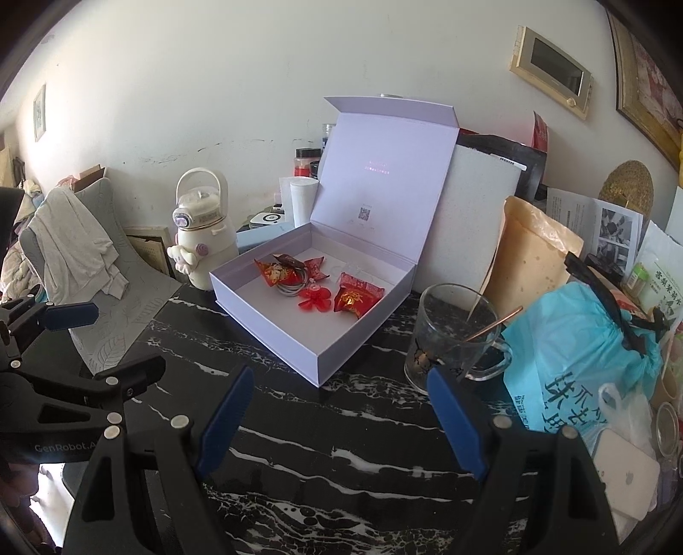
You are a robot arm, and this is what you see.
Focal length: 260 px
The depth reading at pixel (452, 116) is 27.2 cm.
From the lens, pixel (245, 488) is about 19.0 cm away.
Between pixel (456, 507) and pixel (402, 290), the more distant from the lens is pixel (402, 290).
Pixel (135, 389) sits 9.6 cm from the camera.
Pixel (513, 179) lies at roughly 28.4 cm from the camera.
